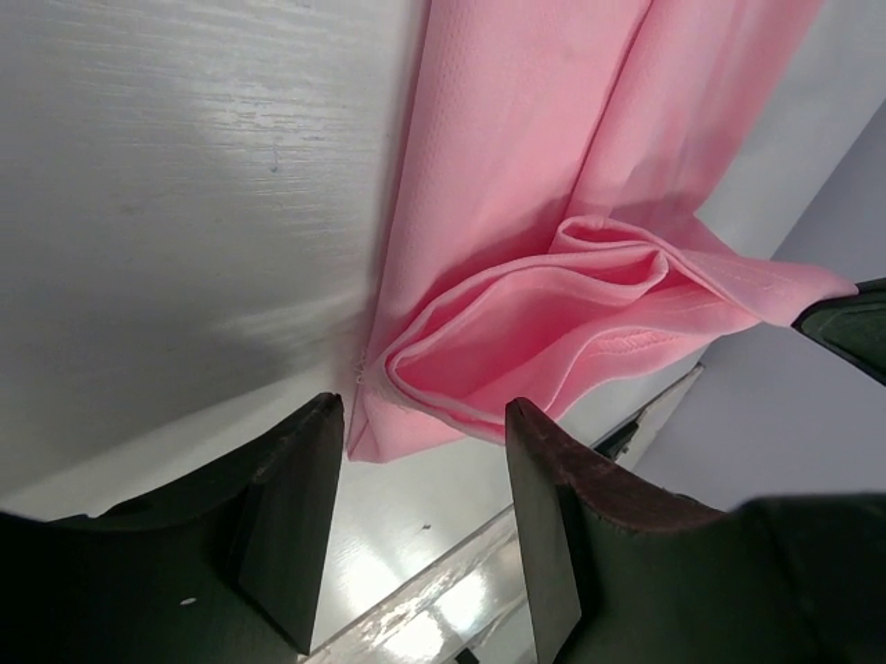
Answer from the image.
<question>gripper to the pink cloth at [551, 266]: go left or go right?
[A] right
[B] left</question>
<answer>[A]</answer>
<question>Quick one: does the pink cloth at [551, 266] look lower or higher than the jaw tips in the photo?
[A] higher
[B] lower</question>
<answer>[A]</answer>
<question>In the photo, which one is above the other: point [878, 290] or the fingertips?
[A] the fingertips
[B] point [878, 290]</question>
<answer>[B]</answer>
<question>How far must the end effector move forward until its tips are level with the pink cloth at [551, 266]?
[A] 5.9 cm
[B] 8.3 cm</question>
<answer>[A]</answer>
